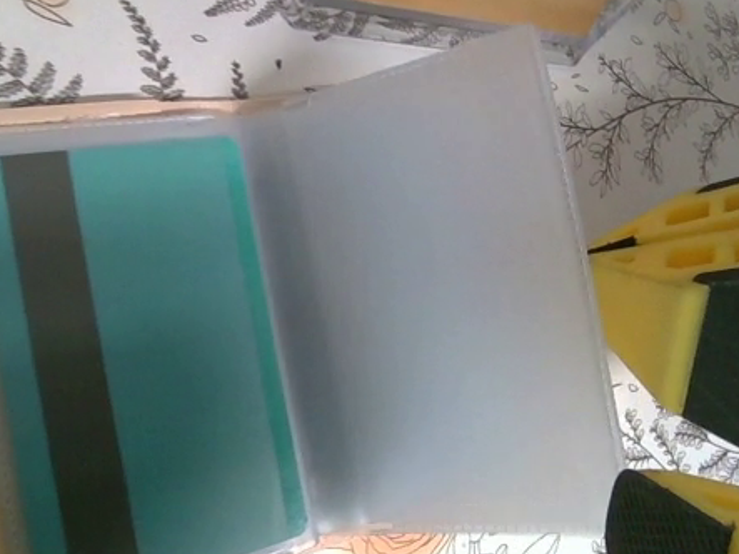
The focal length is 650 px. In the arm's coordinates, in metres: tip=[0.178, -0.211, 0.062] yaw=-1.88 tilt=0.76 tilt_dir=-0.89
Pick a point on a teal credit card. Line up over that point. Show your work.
Teal credit card: at (142, 391)
Where the gripper would land: (194, 468)
Error right in the image ≈ -0.011 m
Error up in the image ≈ 0.015 m
Image right, in the arm's axes = (cos(yaw), sin(yaw)) = (cos(-1.88), sin(-1.88)) = (-0.304, -0.953)
Image up, in the arm's axes = (-sin(yaw), cos(yaw)) = (0.953, -0.304)
Move = error right × image right + error up × image up = -0.011 × (-0.304, -0.953) + 0.015 × (0.953, -0.304) = (0.018, 0.006) m
Goal = tip + move = (0.178, -0.211) + (0.018, 0.006) = (0.196, -0.205) m
Distance to move = √(0.018² + 0.006²) = 0.019 m
Lined up before the move (within 0.02 m)? 0.019 < 0.02, so yes
